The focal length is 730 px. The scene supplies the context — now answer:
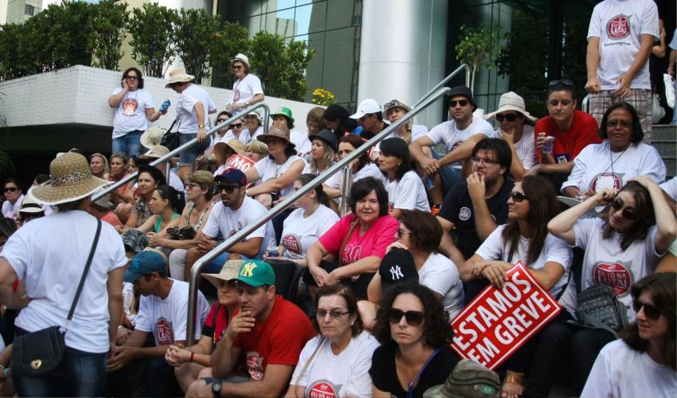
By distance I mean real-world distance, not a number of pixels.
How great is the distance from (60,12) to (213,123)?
13.0ft

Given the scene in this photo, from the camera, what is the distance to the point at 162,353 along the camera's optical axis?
569cm

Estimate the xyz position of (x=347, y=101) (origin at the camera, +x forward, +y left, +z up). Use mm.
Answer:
(19172, -226, 2542)

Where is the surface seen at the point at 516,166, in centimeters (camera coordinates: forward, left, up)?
(636, -154, 28)

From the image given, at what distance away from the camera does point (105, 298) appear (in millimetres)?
4250

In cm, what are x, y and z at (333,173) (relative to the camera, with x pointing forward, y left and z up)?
(608, 4, 21)

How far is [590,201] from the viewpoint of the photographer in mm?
4754

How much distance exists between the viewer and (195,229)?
7.53 meters

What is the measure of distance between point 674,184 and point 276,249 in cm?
332

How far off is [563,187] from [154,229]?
4.63 meters

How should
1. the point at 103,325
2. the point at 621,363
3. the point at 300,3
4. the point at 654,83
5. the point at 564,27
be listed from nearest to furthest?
the point at 621,363 < the point at 103,325 < the point at 654,83 < the point at 564,27 < the point at 300,3

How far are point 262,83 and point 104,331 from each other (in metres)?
13.1

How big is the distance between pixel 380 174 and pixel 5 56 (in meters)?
11.7

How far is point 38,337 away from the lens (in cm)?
392

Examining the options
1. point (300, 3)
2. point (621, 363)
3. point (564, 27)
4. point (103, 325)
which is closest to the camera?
point (621, 363)

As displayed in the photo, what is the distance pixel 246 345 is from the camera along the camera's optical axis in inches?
198

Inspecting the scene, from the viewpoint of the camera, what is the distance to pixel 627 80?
6609 mm

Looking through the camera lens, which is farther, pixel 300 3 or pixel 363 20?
pixel 300 3

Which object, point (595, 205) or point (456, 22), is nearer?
point (595, 205)

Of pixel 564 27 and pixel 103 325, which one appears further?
pixel 564 27

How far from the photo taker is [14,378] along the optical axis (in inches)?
155

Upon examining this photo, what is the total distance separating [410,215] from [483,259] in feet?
1.90

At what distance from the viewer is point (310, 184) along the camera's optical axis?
595 centimetres
